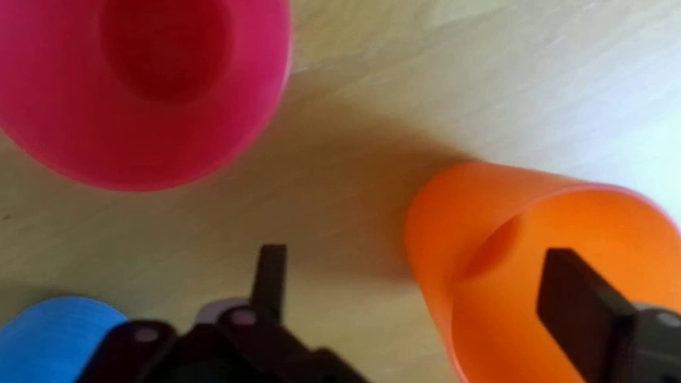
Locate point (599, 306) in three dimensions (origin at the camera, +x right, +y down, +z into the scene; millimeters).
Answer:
(58, 26, 133)

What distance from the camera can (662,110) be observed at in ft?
0.83

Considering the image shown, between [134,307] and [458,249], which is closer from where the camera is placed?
[458,249]

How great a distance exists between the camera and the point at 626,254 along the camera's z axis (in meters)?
0.20

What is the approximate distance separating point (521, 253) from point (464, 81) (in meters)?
0.08

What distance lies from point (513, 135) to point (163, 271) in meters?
0.15

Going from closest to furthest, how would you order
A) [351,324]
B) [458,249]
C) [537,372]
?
[458,249], [537,372], [351,324]

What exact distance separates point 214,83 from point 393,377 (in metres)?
0.15

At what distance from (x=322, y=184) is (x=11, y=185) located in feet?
0.40

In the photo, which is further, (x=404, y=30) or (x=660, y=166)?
(x=660, y=166)

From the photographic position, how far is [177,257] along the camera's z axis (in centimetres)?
23.4

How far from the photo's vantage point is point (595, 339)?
135 millimetres

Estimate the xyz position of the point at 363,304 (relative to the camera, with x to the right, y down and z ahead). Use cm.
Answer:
(1.0, 4.9, 25.3)

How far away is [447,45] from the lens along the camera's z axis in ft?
0.76

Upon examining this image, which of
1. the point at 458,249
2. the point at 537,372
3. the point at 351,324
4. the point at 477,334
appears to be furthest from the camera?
the point at 351,324

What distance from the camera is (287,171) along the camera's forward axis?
0.763 feet

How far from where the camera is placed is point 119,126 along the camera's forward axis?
0.595 ft

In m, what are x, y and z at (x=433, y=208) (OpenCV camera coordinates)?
(0.034, 0.006, 0.216)

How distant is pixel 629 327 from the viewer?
0.12 meters

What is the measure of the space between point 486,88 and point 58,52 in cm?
15.8

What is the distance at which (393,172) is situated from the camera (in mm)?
240

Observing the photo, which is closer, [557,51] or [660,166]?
[557,51]

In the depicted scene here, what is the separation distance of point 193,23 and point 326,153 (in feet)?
0.23
